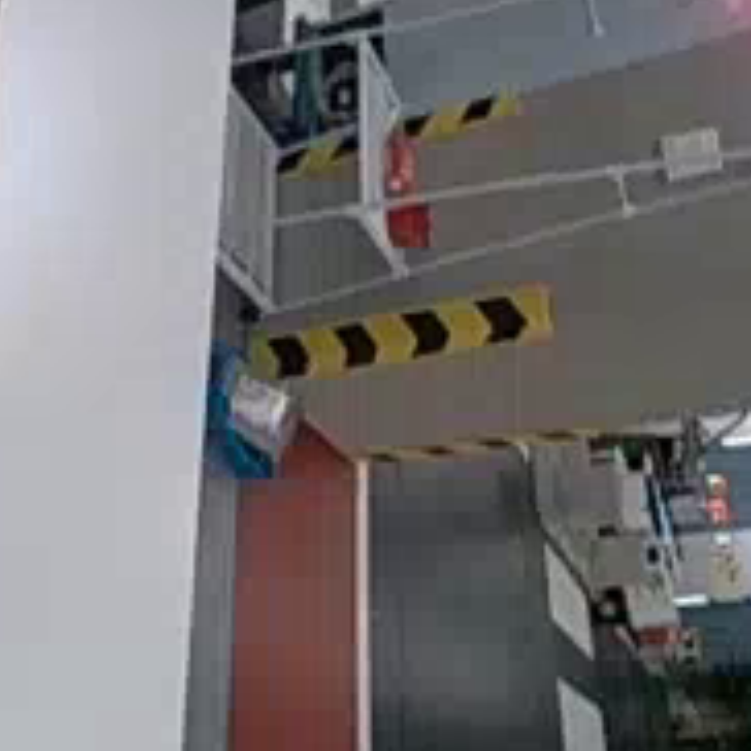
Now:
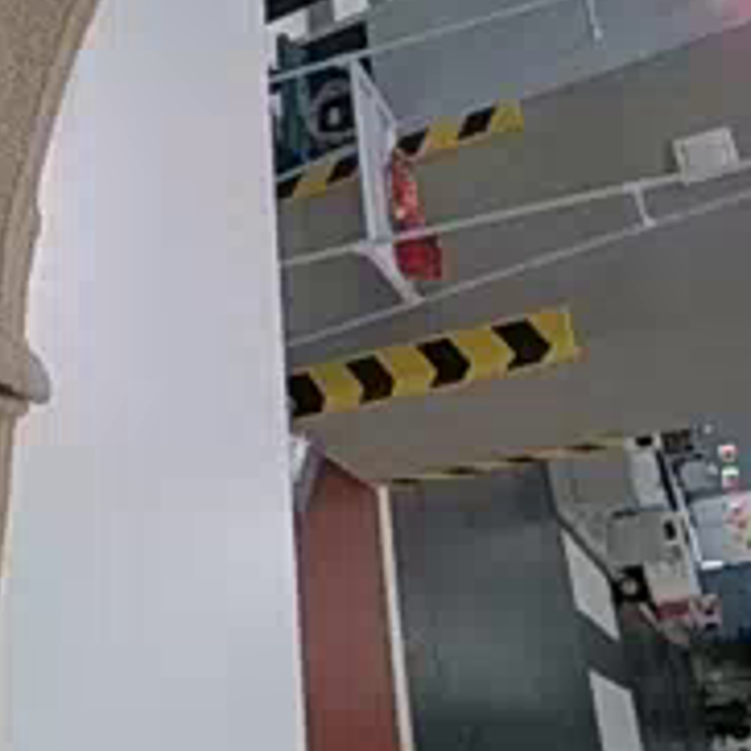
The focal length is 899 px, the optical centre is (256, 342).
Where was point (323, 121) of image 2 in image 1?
[334, 100]
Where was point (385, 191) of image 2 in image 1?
[383, 165]
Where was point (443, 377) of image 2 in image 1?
[423, 347]
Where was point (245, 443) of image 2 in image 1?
[175, 209]
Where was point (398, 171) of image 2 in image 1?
[397, 146]
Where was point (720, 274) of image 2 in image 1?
[694, 263]
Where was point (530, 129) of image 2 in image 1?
[528, 118]
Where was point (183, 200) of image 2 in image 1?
[143, 8]
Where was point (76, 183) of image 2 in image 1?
out of view
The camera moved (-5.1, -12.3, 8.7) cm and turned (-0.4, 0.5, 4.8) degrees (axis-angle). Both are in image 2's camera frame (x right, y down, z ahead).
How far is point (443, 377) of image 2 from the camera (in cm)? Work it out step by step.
Same point in image 1: (423, 347)
Lens distortion: small
With the camera's turn undone = (423, 347) rotated by (0.4, -0.5, -4.8) degrees = (414, 327)
Shift in y = 327 - 377 = -50 px
Pixels from centre = 327 - 342 = -15 px
Depth = (focal length * move down - pixels from centre * move ahead) / shift = (899 * (-12.3) - (-15) * 8.7) / (-50) = (-11057.7 - (-130.5)) / (-50) = -10927.2 / (-50) = 218.5 cm
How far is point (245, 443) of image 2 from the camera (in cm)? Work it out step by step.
Same point in image 1: (175, 209)
Lens distortion: small
With the camera's turn undone = (175, 209) rotated by (0.4, -0.5, -4.8) degrees = (156, 210)
Shift in y = 210 - 443 = -233 px
Pixels from centre = 210 - 342 = -132 px
Depth = (focal length * move down - pixels from centre * move ahead) / shift = (899 * (-12.3) - (-132) * 8.7) / (-233) = (-11057.7 - (-1148.4)) / (-233) = -9909.3 / (-233) = 42.5 cm
